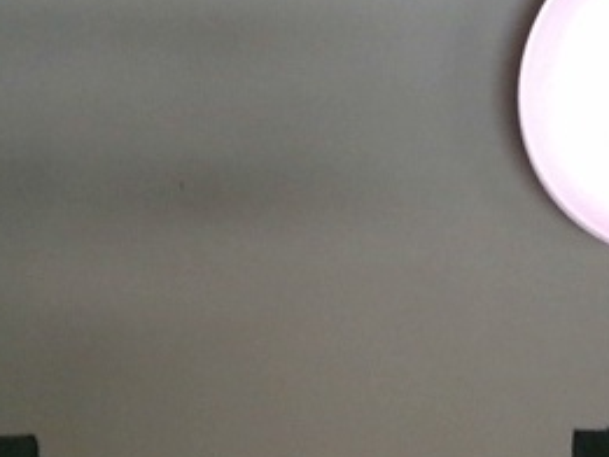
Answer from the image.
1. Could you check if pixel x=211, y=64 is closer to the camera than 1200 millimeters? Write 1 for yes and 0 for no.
1
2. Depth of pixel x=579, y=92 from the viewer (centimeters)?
The camera is 49.1 centimeters from pixel x=579, y=92.
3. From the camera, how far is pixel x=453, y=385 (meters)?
0.567 meters, roughly.
